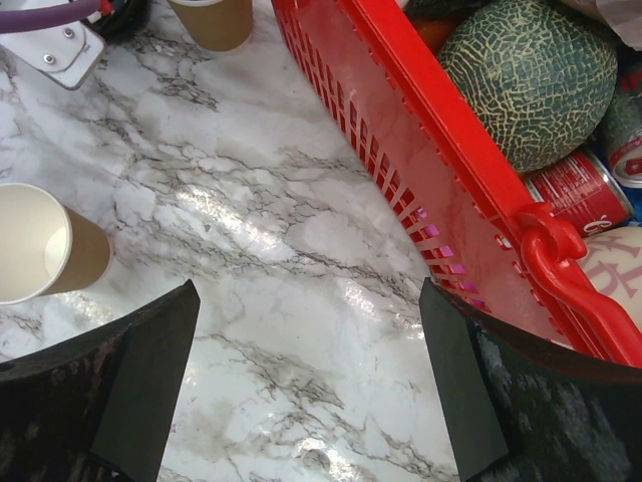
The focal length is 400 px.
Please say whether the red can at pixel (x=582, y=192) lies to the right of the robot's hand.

Yes

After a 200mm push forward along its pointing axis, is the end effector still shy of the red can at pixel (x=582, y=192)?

No

